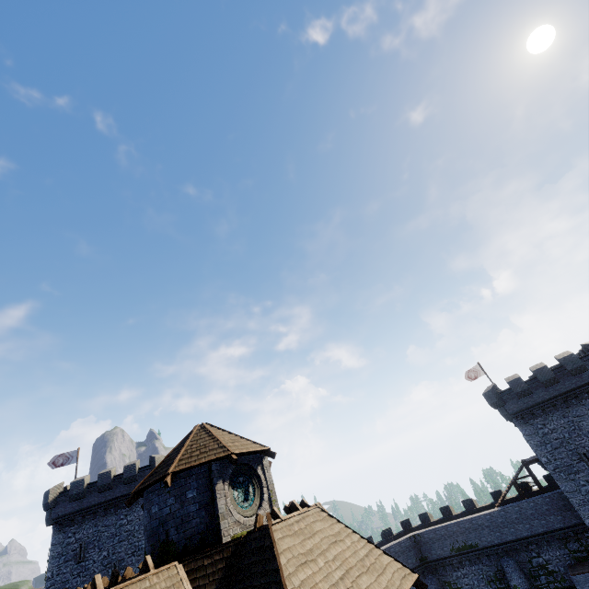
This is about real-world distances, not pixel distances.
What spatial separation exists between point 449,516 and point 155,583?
40.9 metres

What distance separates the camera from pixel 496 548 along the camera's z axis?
30.6 meters

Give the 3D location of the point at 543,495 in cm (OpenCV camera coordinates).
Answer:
(2525, 2040, 2988)

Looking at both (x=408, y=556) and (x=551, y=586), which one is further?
(x=408, y=556)

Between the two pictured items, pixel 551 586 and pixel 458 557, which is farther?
pixel 458 557

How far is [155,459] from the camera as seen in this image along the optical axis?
33250 millimetres

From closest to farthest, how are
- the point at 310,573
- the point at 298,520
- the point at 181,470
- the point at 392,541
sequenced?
the point at 310,573 → the point at 298,520 → the point at 181,470 → the point at 392,541

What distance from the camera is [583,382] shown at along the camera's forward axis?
91.9ft

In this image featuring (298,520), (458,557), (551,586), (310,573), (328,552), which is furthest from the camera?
(458,557)

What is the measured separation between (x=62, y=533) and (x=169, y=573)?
31.5m

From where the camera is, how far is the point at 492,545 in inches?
1209

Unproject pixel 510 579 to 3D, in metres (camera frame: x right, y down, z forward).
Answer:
(21.23, 28.02, 28.97)

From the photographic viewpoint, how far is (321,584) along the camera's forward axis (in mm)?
8766

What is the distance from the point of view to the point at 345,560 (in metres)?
10.1

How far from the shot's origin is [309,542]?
10102mm

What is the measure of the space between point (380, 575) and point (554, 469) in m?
28.4

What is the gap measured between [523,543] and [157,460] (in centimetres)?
3915

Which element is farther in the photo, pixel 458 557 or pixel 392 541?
pixel 392 541

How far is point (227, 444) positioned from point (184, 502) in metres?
2.60

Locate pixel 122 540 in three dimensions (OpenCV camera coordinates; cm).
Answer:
(-1724, 2473, 2958)

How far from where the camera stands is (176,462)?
479 inches

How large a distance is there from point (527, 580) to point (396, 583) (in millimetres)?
32104

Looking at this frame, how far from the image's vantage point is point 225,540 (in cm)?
1066
